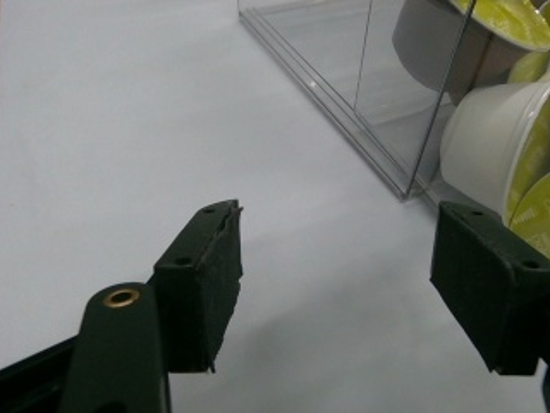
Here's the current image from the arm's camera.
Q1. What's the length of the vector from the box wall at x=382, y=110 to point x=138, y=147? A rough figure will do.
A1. 11 centimeters

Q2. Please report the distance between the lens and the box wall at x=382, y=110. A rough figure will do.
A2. 16 centimeters

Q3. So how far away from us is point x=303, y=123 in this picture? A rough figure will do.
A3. 19 centimeters

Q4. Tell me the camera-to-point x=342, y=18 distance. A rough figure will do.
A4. 27 centimeters

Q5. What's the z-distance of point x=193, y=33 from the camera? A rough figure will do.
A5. 26 centimeters

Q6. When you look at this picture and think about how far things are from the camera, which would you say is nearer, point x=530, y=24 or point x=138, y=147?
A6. point x=530, y=24

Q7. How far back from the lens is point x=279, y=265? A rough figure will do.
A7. 14 centimeters

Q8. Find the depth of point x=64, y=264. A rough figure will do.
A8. 14 centimeters

